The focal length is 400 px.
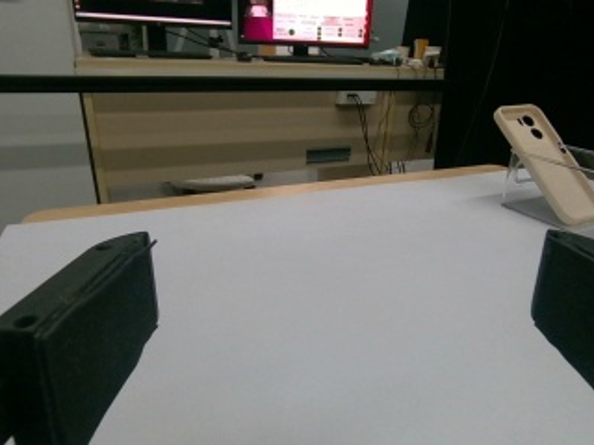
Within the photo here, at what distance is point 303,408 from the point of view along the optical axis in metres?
0.212

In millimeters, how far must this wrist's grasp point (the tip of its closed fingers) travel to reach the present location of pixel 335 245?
281

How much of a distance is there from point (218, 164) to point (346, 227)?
1.186 m

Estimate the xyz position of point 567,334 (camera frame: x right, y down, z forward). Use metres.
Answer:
(0.059, 0.024, 0.086)

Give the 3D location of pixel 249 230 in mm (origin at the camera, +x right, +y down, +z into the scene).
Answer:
(-49, 9, 420)

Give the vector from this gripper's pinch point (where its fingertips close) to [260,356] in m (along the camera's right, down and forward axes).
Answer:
(-0.033, 0.075, 0.134)

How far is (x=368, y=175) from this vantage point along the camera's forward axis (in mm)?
1829

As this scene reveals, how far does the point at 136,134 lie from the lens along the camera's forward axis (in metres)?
1.383

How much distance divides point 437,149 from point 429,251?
137.2cm

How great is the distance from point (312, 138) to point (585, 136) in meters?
0.925

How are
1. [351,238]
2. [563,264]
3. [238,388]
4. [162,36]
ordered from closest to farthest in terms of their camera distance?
[563,264], [238,388], [351,238], [162,36]

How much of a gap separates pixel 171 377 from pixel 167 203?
0.343 m

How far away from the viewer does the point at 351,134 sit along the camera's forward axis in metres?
1.713

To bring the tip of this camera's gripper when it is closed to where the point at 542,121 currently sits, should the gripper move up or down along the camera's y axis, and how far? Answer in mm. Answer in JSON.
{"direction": "up", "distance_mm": 142}

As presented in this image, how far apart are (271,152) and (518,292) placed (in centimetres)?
135.8

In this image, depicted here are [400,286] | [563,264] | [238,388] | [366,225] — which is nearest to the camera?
[563,264]

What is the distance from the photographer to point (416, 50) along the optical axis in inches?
74.83

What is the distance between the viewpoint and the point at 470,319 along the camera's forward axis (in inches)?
11.33

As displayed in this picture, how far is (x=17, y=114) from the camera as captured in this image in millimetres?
1198

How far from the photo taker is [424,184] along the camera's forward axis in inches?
23.13

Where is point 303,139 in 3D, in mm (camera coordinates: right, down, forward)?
(27, -336, 1640)

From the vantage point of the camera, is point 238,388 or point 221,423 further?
point 238,388

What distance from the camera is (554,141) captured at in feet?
1.693

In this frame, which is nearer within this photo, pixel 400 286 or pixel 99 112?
pixel 400 286

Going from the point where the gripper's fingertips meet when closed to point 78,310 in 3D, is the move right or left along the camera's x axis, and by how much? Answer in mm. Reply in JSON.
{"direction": "left", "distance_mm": 45}

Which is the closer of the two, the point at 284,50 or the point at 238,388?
the point at 238,388

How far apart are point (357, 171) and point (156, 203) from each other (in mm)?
1379
